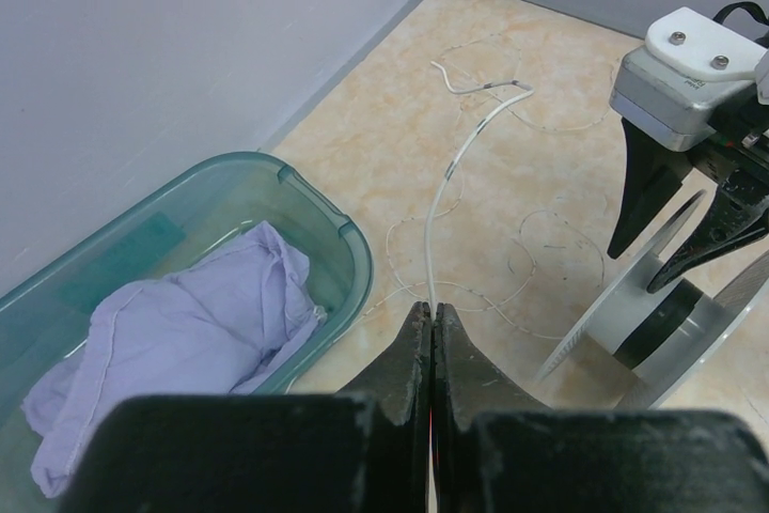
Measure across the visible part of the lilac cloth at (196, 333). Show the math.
Actual size ≈ 27.1 cm
Endpoints: (28, 423), (306, 275)
Apparent size = √((306 - 28)² + (423 - 275)²) = 315 px
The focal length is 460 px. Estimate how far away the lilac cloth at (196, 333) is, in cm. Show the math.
Distance = focal length × actual size / apparent size = 460 × 27.1 / 315 = 39.6 cm
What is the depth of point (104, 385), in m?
0.37
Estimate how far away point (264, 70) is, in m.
0.57
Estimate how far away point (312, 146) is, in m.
0.59
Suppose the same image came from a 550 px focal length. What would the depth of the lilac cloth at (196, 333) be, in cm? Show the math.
Distance = focal length × actual size / apparent size = 550 × 27.1 / 315 = 47.3 cm
